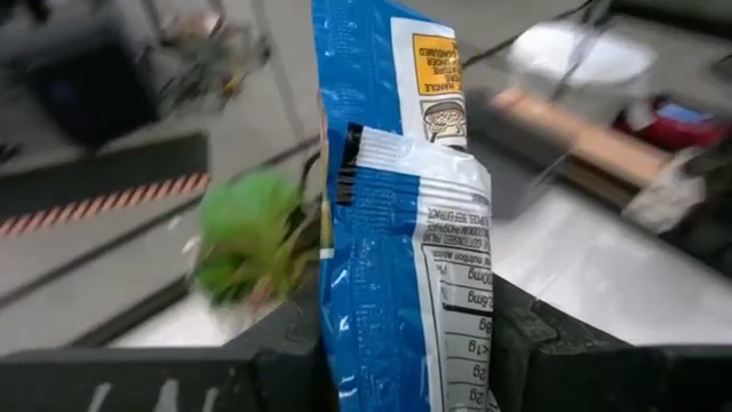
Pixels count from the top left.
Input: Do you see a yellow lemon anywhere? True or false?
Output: false
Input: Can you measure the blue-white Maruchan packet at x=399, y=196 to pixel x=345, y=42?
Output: 1.4 inches
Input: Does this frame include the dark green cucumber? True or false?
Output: false
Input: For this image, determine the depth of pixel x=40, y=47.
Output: 74.6 inches
